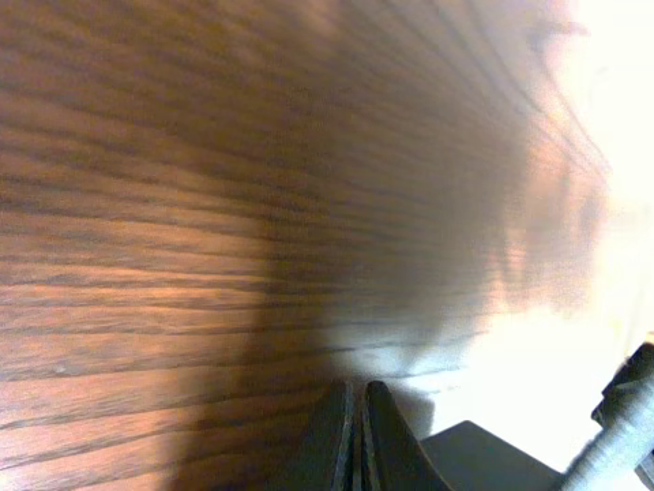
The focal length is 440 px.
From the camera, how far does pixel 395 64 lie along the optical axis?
0.181 metres

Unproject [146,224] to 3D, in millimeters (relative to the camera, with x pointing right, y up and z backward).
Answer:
(-48, 6, -122)

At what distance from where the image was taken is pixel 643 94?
0.519 meters

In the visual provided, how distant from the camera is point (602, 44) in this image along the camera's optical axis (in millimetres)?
367

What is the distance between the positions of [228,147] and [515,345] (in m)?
0.337

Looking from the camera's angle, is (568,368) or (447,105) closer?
(447,105)

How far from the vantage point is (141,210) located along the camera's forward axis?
120mm

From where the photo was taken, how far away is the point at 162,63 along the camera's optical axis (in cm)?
11.6

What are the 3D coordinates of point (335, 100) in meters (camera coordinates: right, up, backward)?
(0.003, 0.053, -0.162)

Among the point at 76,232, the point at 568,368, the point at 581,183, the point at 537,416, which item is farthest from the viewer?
the point at 568,368

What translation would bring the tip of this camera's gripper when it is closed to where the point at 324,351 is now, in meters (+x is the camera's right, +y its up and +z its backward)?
(-0.006, -0.011, -0.095)

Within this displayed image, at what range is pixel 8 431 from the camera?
0.360 feet

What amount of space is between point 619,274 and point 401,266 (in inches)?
24.88

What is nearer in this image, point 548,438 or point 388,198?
point 388,198

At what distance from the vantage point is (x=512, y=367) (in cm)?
38.8

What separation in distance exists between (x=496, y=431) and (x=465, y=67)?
0.324 metres

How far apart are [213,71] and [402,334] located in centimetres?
16.1

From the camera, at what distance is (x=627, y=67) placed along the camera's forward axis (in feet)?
1.435

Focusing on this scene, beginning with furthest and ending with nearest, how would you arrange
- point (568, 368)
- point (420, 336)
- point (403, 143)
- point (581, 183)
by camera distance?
point (568, 368), point (581, 183), point (420, 336), point (403, 143)

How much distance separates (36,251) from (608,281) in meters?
0.711

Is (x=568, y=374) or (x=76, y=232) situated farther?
(x=568, y=374)

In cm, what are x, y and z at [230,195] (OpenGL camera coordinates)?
(-2.9, 1.5, -13.9)

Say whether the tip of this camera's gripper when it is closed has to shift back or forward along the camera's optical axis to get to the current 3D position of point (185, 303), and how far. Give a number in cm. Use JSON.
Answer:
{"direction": "forward", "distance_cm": 4.2}

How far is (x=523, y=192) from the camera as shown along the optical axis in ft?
1.032

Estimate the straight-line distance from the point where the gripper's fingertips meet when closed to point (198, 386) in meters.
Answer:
0.071

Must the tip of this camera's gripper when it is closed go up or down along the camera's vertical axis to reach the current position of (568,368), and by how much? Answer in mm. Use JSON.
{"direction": "down", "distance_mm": 131}

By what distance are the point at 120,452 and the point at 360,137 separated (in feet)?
0.439
